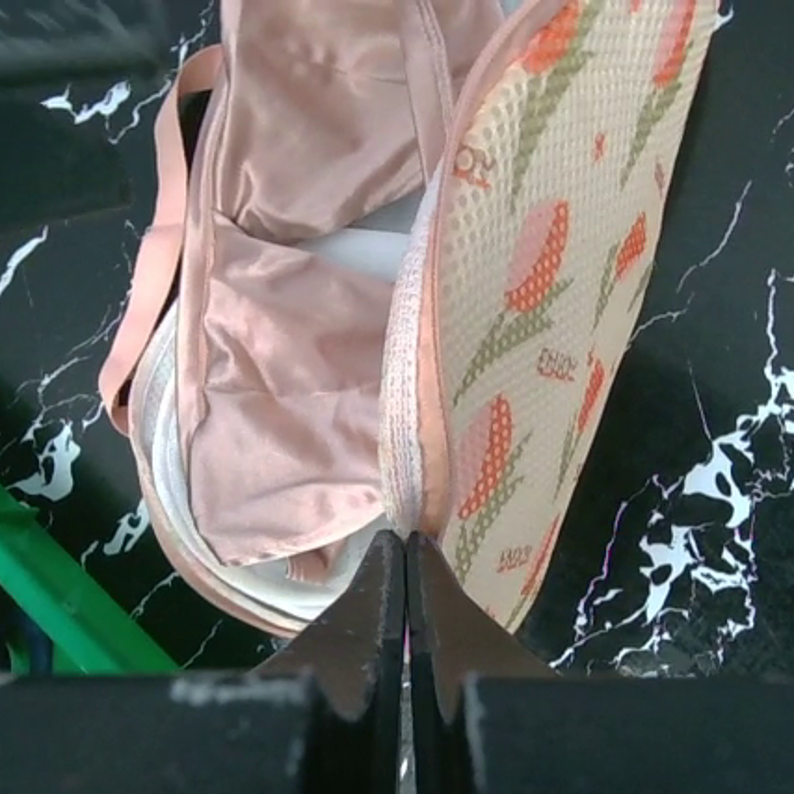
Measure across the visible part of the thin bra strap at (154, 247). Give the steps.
Actual size ≈ 18.9 cm
Endpoints: (115, 425), (199, 51)
Size in pixels = √((199 − 115)² + (425 − 51)²) = 383 px
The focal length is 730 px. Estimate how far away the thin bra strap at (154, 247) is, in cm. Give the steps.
Distance from the camera = focal length × actual size ÷ size in pixels = 730 × 18.9 ÷ 383 = 36.0 cm
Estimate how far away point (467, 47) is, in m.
0.277
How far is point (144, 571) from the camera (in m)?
0.341
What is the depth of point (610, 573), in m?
0.293
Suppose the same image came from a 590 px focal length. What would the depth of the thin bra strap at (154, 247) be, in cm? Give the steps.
Distance from the camera = focal length × actual size ÷ size in pixels = 590 × 18.9 ÷ 383 = 29.1 cm
